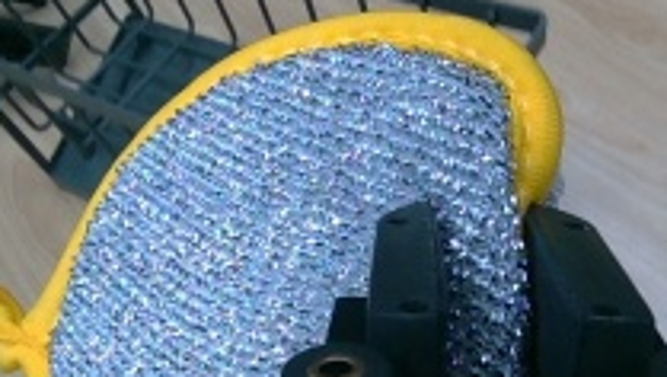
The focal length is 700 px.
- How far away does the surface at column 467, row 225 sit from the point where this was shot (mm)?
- 96 mm
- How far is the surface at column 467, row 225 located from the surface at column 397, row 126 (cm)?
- 2.2 cm
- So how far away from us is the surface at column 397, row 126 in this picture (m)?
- 0.109 m
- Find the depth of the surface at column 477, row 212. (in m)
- 0.096 m
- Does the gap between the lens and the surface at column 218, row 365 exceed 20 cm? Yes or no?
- no
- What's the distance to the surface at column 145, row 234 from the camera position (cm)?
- 12.6 cm
